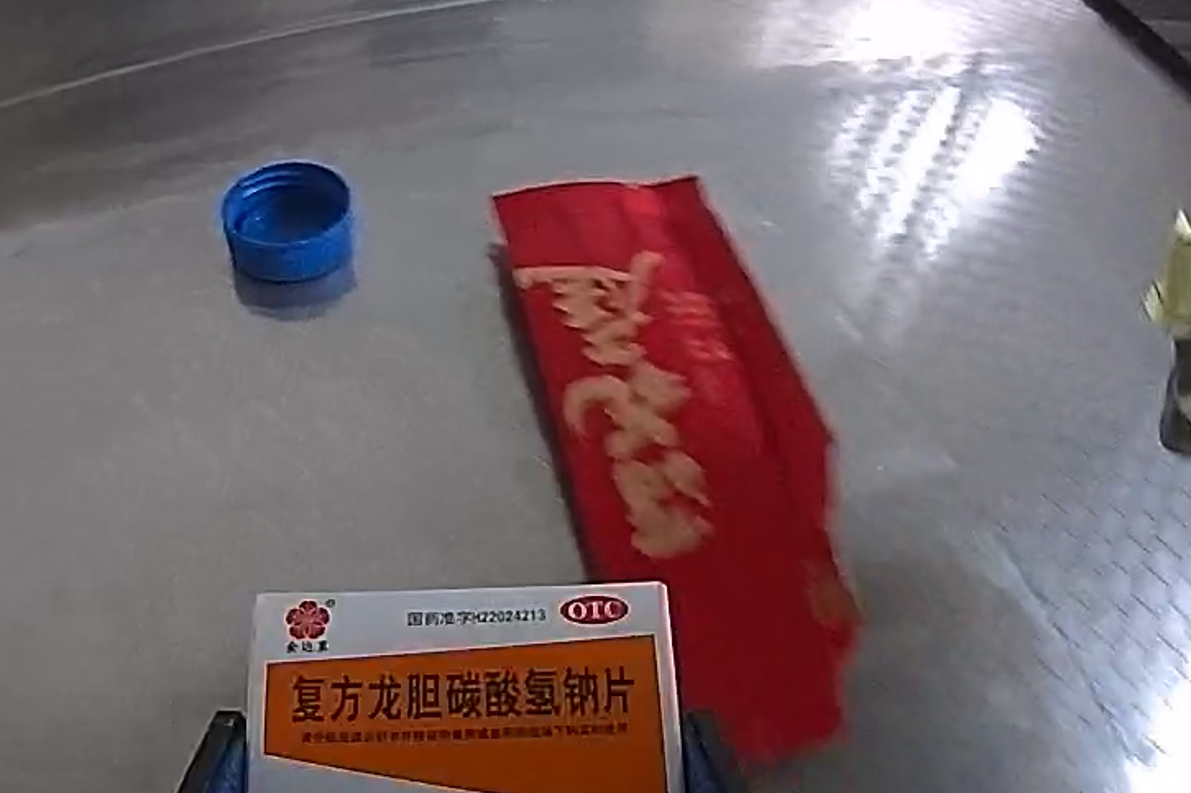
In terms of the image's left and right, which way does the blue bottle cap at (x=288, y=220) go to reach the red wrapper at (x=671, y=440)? right
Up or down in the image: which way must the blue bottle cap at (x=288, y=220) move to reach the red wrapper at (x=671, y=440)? down
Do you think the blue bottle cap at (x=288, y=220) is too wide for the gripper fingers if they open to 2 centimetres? Yes
